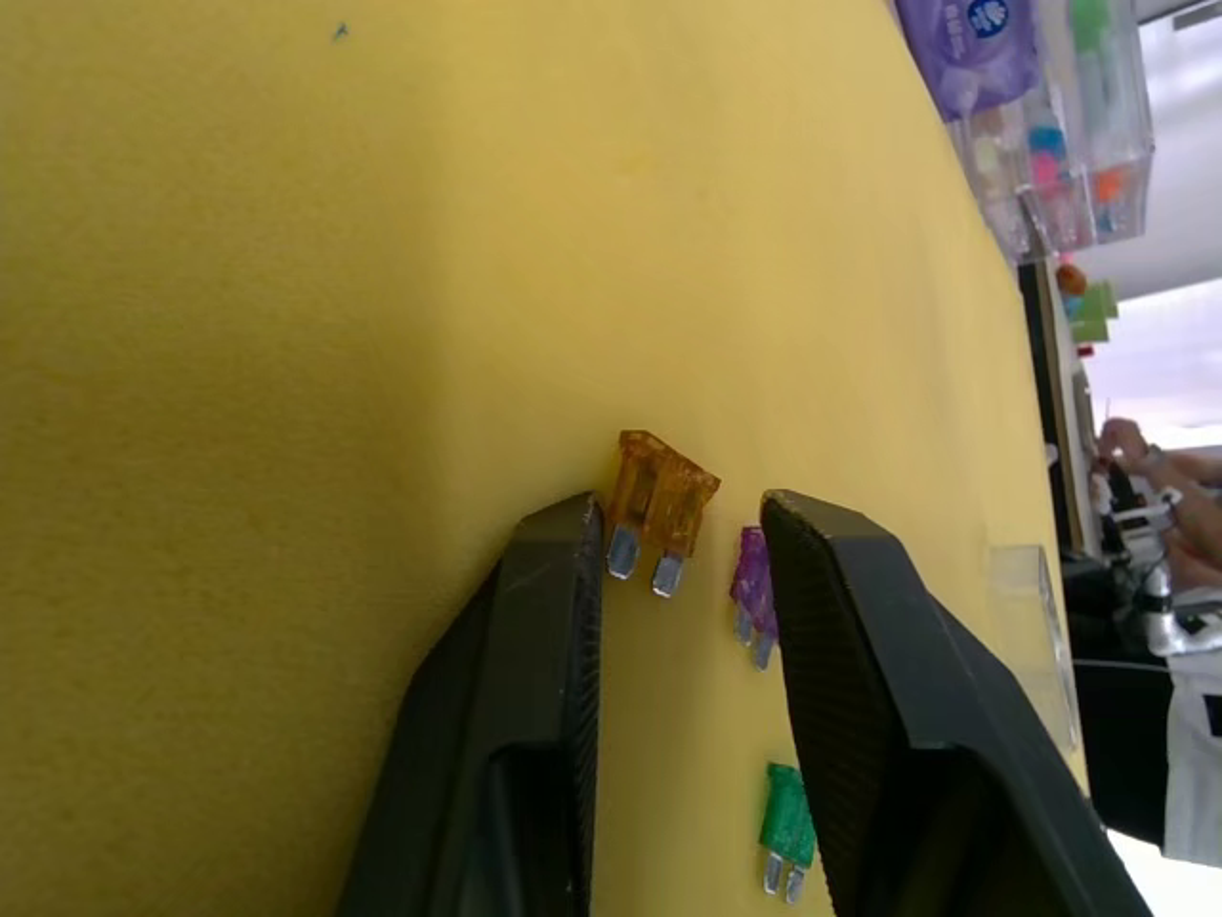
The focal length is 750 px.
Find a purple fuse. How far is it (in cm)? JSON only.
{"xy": [753, 583], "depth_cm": 11.9}
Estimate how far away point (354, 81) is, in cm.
7.2
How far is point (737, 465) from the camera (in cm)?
12.6
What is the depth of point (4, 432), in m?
0.048
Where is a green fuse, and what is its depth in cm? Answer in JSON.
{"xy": [787, 831], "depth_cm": 11.8}
